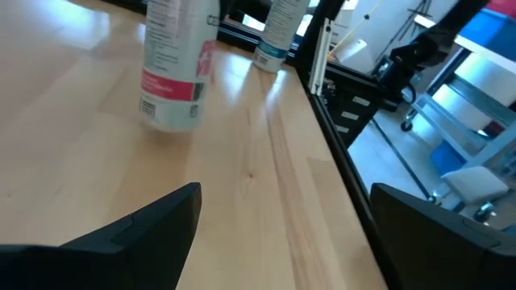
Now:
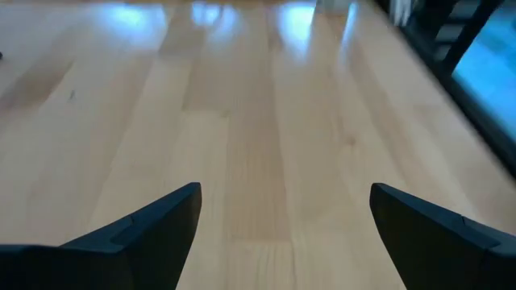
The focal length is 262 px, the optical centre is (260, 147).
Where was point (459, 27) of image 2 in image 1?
[356, 115]
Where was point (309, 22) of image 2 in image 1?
[244, 73]
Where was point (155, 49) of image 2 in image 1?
[87, 49]
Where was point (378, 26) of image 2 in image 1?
[297, 94]
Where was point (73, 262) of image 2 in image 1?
on the gripper
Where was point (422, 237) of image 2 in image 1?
on the gripper
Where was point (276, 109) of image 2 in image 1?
[192, 134]
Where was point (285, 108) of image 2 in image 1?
[202, 136]
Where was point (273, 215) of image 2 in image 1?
hidden
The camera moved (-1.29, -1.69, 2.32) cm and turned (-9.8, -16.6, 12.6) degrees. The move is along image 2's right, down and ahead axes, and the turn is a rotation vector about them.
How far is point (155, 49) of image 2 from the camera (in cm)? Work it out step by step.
Match in image 1: (87, 49)
Lens distortion: small
With the camera's turn undone = (87, 49) rotated by (9.8, 16.6, -12.6) degrees = (154, 43)
Shift in y = 43 − 49 = -6 px, too small to triangulate
Estimated depth ≈ 33.1 cm
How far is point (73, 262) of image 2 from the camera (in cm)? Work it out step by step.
Match in image 1: it moves with the camera, so can't triangulate
Estimated depth ≈ 4.4 cm
